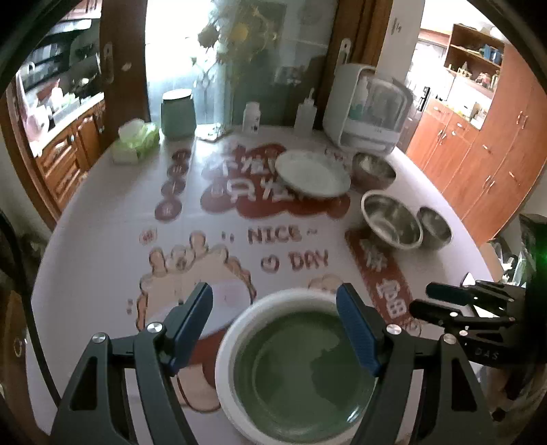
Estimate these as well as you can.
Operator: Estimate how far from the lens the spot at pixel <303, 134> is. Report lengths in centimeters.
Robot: 64.6 centimeters
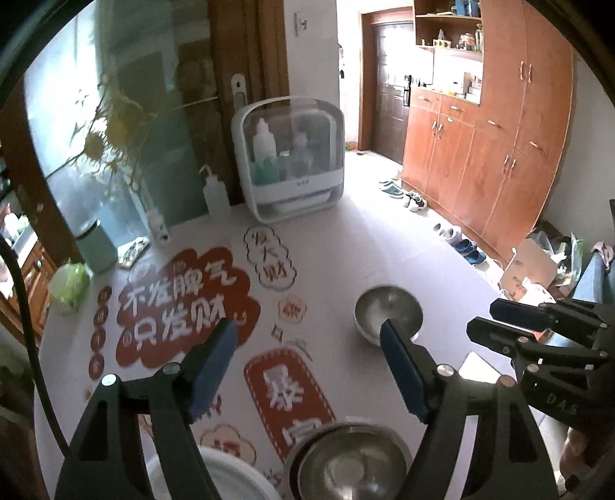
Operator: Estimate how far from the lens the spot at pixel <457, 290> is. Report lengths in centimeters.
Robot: 41.5 centimeters
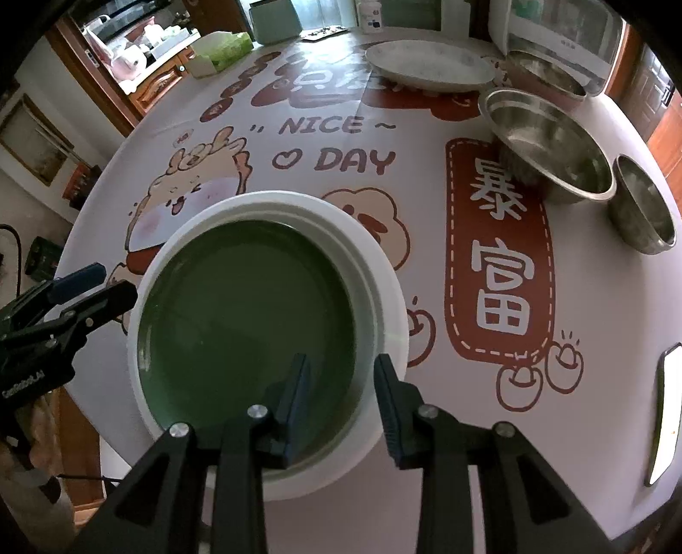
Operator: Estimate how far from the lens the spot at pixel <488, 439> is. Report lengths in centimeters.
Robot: 6.3 centimeters
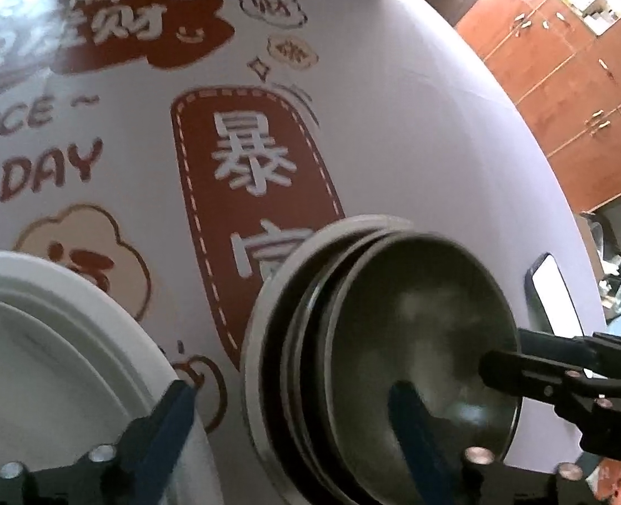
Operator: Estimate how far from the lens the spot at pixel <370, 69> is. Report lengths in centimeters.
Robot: 31.7 centimeters
